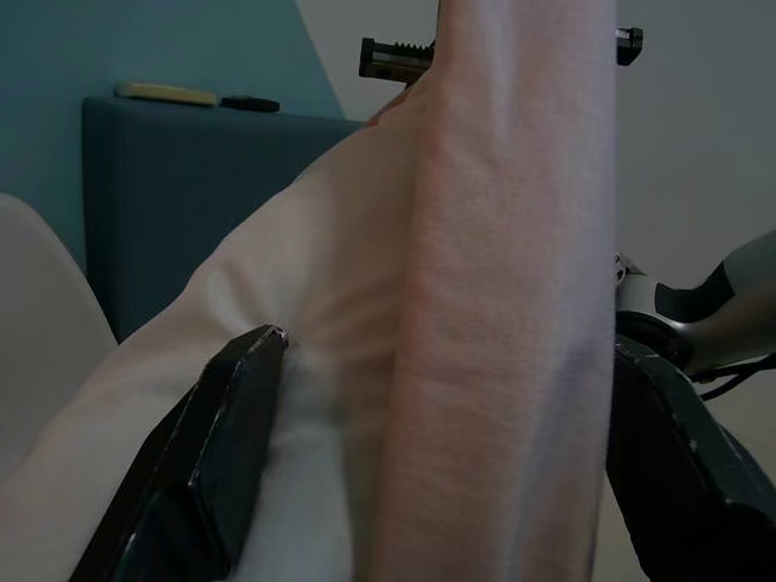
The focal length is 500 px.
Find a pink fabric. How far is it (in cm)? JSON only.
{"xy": [491, 475], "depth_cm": 6.8}
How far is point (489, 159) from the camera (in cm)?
8.1
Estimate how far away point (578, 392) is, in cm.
7.4
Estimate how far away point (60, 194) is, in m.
0.763
